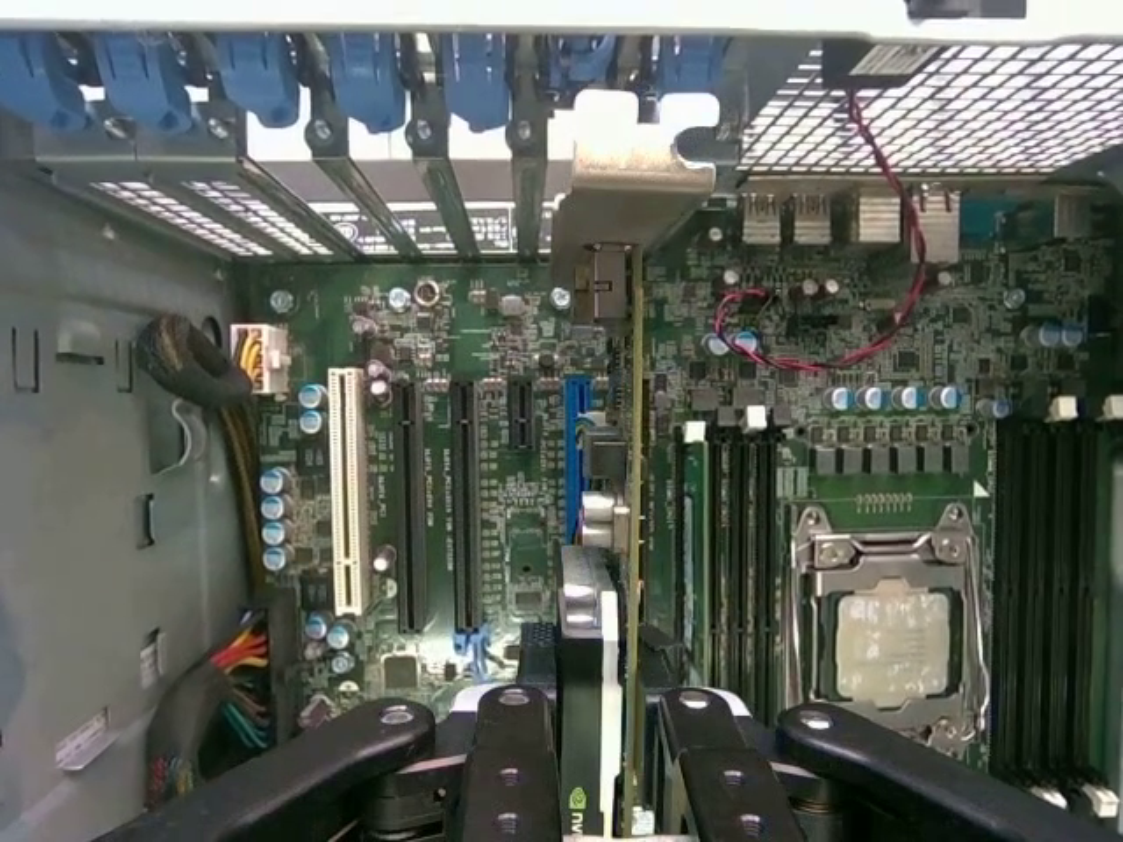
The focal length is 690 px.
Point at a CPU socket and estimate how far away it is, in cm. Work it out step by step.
Position in the image: (886, 621)
Edge pixels: (793, 631), (979, 627)
Size in pixels = √((979 - 793)² + (631 - 627)²) = 186 px
Physical size ≈ 7.3 cm
Distance = focal length × physical size / size in pixels = 690 × 7.3 / 186 = 27.1 cm
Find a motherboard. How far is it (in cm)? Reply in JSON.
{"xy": [816, 525], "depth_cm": 25.9}
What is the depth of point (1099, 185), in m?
0.227
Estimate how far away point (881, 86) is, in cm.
12.7
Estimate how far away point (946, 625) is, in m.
0.256
